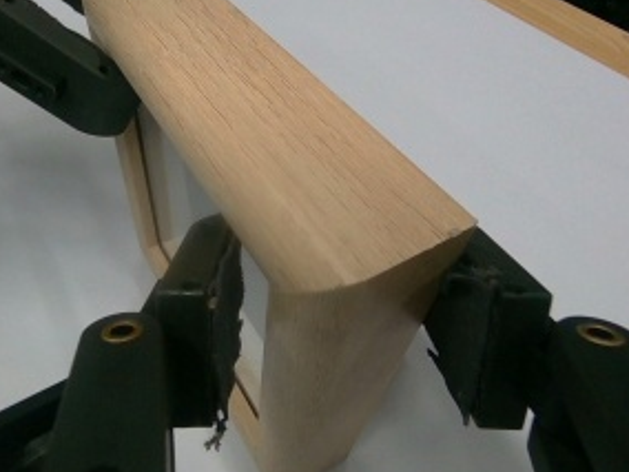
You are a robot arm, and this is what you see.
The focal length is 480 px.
Operator: Less than 500 mm between the lens and the spot at pixel [561, 127]? Yes or no?
Robot: yes
Operator: I'd like to know the distance between the spot at pixel [506, 14] and the spot at pixel [313, 231]. I need it in millimetres. Roughly is fine.
Robot: 372
Operator: Taking depth into account, what's the distance between the spot at pixel [56, 233] and the spot at pixel [534, 399]? I need it in millimetres. Roughly is fine.
Robot: 211
Operator: Looking at this photo, what's the depth of the spot at pixel [506, 14]? I need it in millimetres. Roughly is fine.
Robot: 369
